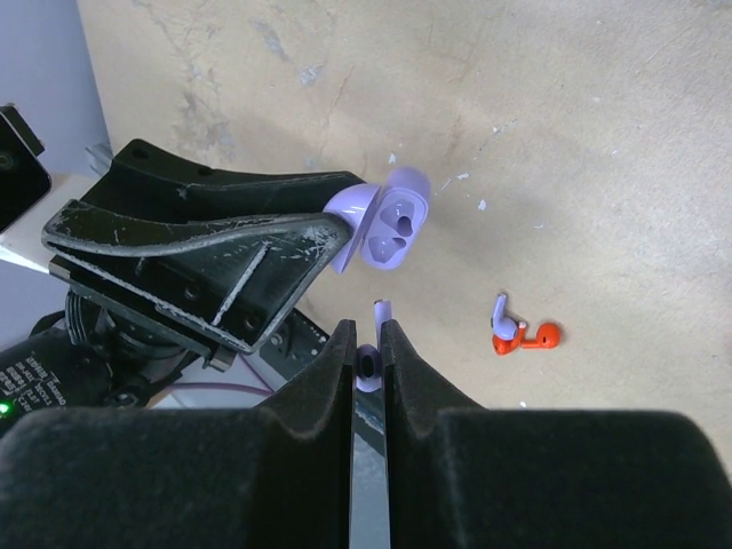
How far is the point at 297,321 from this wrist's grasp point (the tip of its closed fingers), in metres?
0.352

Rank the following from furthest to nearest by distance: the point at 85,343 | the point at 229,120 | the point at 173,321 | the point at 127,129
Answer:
the point at 127,129 > the point at 229,120 > the point at 85,343 > the point at 173,321

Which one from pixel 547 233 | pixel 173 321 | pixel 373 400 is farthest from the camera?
pixel 373 400

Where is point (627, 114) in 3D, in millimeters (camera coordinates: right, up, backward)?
(120, 78, -210)

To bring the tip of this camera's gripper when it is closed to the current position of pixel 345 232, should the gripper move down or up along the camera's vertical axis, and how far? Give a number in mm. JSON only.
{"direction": "up", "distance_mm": 34}

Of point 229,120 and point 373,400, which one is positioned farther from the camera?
point 373,400

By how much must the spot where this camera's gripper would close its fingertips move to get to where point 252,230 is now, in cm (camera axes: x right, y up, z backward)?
(-4.6, 3.5, -2.5)

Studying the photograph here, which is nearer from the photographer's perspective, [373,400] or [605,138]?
[605,138]

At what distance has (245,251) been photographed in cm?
18.6

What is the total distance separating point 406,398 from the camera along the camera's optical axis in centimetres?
8.1

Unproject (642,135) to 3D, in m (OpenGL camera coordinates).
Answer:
(0.127, 0.069, -0.211)

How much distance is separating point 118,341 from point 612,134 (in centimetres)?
28.0

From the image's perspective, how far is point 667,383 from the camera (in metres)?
0.265

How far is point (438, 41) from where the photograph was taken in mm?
249

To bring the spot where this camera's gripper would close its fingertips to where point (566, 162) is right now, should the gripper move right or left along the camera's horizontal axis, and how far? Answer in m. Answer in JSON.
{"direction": "right", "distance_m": 0.104}

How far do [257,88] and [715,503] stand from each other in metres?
0.386

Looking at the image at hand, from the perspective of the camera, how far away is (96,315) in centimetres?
23.5

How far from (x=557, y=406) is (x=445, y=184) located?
182mm

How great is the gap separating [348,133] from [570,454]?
0.314 metres

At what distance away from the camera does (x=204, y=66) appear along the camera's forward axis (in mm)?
386

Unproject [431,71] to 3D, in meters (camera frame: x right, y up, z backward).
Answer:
(0.034, 0.122, -0.260)

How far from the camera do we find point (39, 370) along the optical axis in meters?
0.222

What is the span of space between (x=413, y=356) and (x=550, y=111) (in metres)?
0.181

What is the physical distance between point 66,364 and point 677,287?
0.322 metres

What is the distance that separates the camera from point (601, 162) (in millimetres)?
228

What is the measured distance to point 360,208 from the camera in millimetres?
170

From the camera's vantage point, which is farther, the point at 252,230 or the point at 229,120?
the point at 229,120
